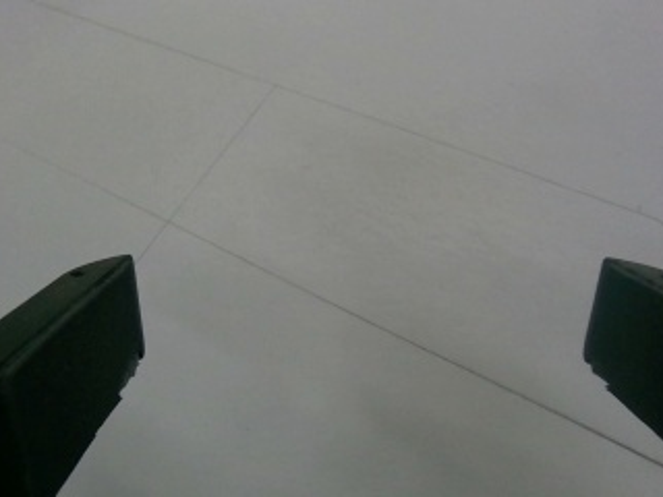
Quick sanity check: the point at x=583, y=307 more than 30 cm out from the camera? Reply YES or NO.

NO

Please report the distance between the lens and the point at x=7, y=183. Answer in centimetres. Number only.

21.8

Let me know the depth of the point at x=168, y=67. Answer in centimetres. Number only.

24.8

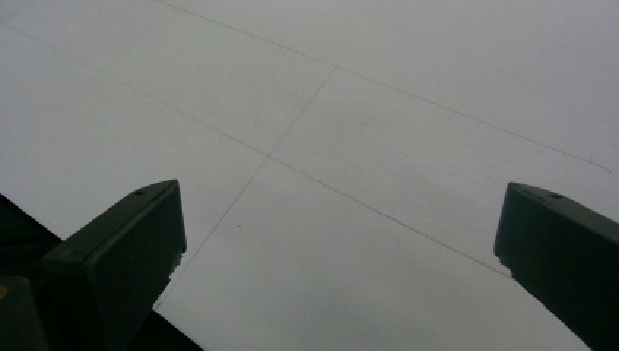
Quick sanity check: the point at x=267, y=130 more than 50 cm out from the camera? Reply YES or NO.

NO

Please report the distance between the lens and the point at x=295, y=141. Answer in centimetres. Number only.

21.2

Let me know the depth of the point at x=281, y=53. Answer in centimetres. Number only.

25.2

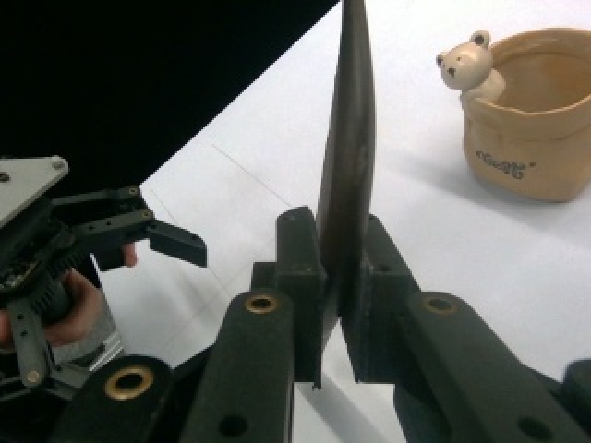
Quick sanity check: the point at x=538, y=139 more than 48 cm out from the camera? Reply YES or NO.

NO

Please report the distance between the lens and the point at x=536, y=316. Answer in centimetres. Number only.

22.2

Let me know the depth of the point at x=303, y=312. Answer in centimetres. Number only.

7.9

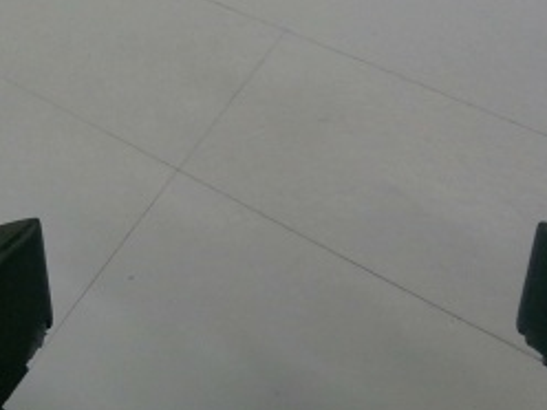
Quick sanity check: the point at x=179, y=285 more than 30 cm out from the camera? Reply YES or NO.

NO

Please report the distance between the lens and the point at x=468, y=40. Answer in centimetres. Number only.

23.7

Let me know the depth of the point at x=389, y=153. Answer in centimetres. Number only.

20.6

